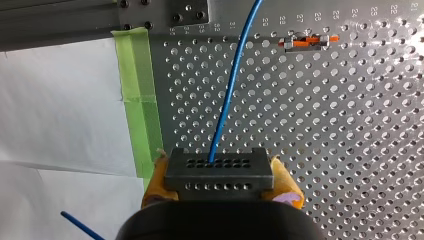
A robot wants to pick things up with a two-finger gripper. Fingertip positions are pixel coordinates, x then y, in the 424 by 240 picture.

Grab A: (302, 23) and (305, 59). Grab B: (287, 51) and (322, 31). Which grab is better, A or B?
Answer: A

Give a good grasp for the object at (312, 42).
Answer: [[303, 60], [305, 22]]

